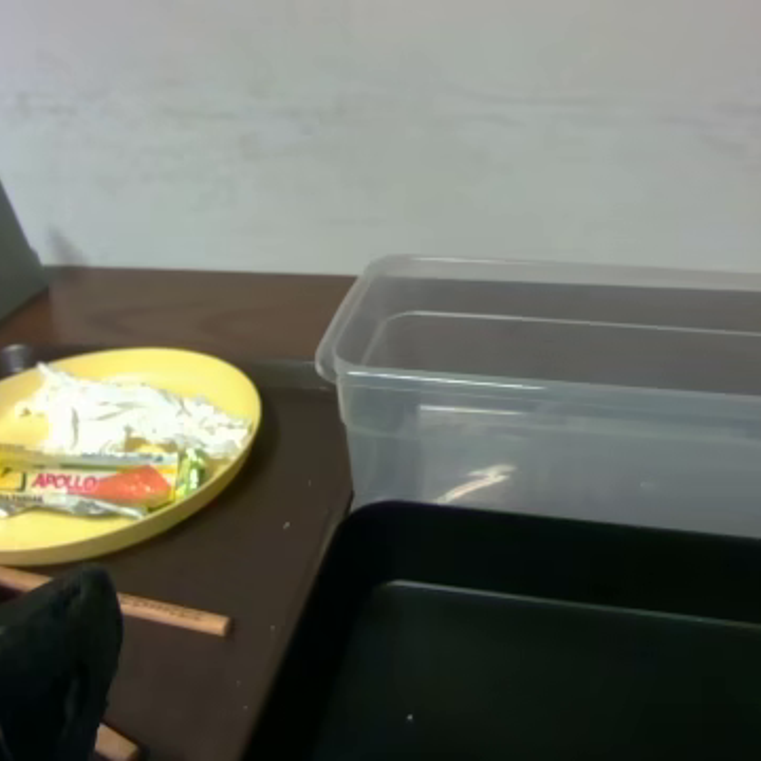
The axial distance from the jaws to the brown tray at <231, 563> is 18.5cm.
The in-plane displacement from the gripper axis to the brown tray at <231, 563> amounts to 10.4cm left and 14.3cm down.
